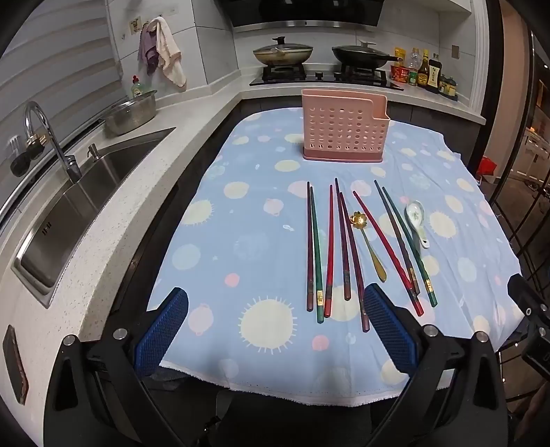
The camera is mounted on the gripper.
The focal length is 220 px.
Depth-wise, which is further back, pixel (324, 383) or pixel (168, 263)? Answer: Pixel (168, 263)
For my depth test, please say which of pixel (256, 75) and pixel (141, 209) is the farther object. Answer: Pixel (256, 75)
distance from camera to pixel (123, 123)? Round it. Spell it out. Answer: Sixty-two centimetres
